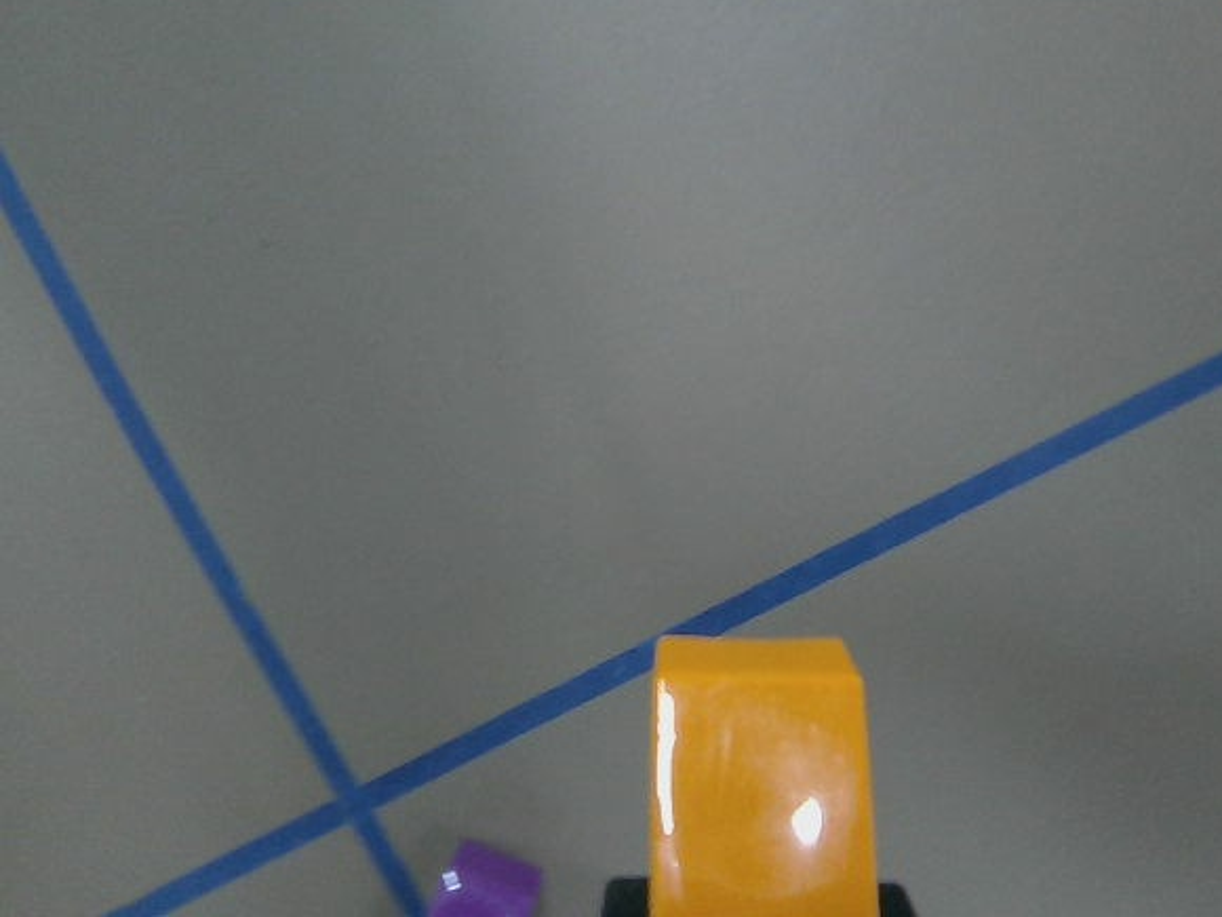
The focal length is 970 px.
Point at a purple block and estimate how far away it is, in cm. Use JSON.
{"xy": [485, 884], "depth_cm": 32.6}
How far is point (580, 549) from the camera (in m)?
0.332
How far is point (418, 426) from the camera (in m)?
0.334
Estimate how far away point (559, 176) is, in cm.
32.5
